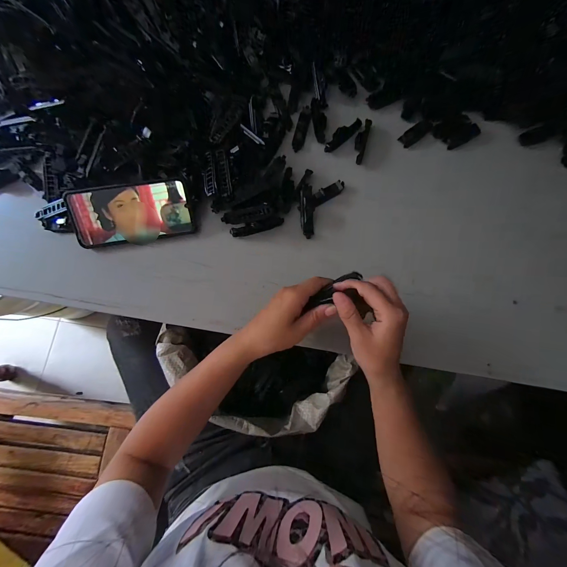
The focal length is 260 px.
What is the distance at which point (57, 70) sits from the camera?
0.373m

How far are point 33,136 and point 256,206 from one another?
1.114 feet

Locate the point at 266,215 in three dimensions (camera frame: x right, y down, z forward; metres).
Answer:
(-0.026, -0.104, 0.393)

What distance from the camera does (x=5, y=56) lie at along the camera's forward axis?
36.5cm

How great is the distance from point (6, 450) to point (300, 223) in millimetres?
881

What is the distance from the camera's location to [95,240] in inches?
14.94

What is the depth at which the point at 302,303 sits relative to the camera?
0.299m

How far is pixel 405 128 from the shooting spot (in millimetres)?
442

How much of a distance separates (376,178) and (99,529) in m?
0.522

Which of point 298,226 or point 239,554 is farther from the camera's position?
point 298,226

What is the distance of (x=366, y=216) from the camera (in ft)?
1.323

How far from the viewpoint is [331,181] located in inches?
16.29

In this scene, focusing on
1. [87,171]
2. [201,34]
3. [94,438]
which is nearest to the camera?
[87,171]

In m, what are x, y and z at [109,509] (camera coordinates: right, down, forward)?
(-0.149, 0.193, 0.221)

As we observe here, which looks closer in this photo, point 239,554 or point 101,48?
point 239,554

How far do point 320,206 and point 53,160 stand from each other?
0.406 meters

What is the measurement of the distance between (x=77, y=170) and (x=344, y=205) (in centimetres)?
39.4

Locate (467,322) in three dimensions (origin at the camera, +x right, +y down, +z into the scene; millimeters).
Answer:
(276, 58, 388)

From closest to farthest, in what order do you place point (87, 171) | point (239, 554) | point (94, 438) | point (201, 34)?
1. point (239, 554)
2. point (87, 171)
3. point (201, 34)
4. point (94, 438)

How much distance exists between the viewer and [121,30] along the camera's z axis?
1.317ft

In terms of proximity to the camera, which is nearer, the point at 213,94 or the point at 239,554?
the point at 239,554

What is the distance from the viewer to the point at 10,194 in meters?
0.408

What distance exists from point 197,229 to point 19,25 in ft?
1.213
